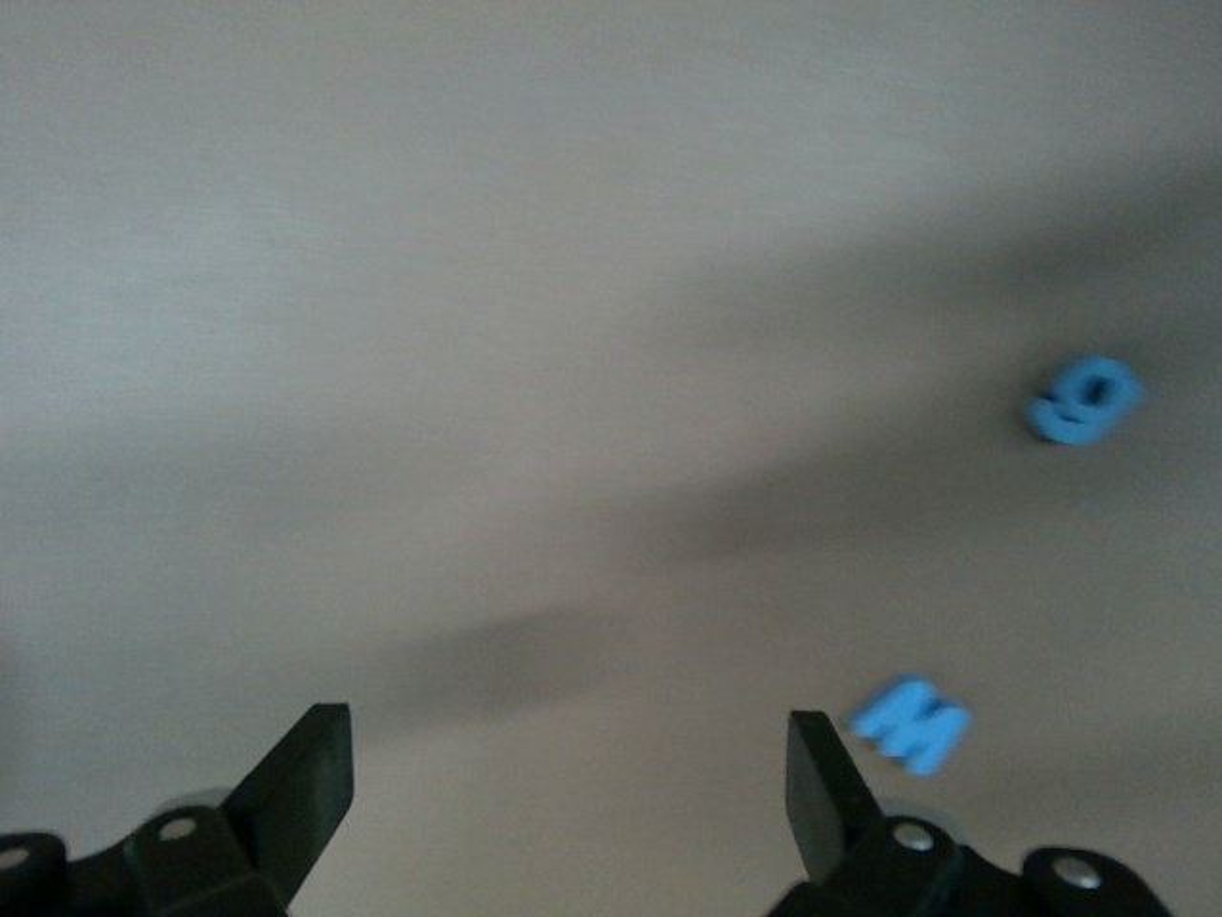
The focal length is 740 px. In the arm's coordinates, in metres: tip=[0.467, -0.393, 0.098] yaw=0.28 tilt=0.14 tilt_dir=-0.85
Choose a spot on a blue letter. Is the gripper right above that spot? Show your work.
Blue letter: at (1096, 390)
Spot straight below the gripper: (569, 577)
Gap right in the image ~ 0.187 m
Gap up in the image ~ 0.063 m
Image right, in the arm's axes = (cos(yaw), sin(yaw)) = (cos(0.28), sin(0.28)) = (0.961, 0.276)
Image up, in the arm's axes = (-sin(yaw), cos(yaw)) = (-0.276, 0.961)
Move = gap right * image right + gap up * image up = 0.187 * (0.961, 0.276) + 0.063 * (-0.276, 0.961) = (0.162, 0.112) m
Goal = tip + move = (0.467, -0.393) + (0.162, 0.112) = (0.629, -0.281) m
Distance to move = sqrt(0.162**2 + 0.112**2) = 0.197 m
Lined up (within 0.02 m)? 0.197 >= 0.02, so no
